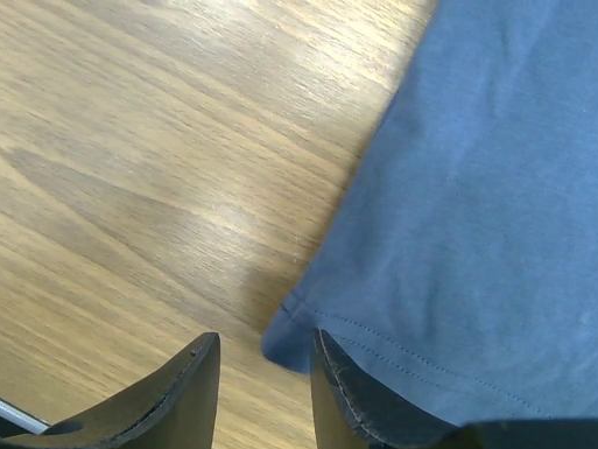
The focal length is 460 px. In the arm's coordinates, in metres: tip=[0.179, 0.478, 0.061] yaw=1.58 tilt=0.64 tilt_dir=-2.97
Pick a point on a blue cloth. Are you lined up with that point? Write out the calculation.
Blue cloth: pixel (478, 273)
Where the gripper would land if lowered straight down: (274, 316)
Error right in the image ≈ 0.073 m
Error up in the image ≈ 0.018 m
Image right, in the arm's axes = (cos(yaw), sin(yaw)) = (cos(1.58), sin(1.58)) = (-0.009, 1.000)
Image up, in the arm's axes = (-sin(yaw), cos(yaw)) = (-1.000, -0.009)
Move = error right × image right + error up × image up = 0.073 × (-0.009, 1.000) + 0.018 × (-1.000, -0.009) = (-0.019, 0.073) m
Target = tip + move = (0.179, 0.478) + (-0.019, 0.073) = (0.160, 0.551) m
Distance to move = √((-0.019)² + 0.073²) = 0.075 m
Lined up (within 0.02 m)? 0.075 ≥ 0.02, so no
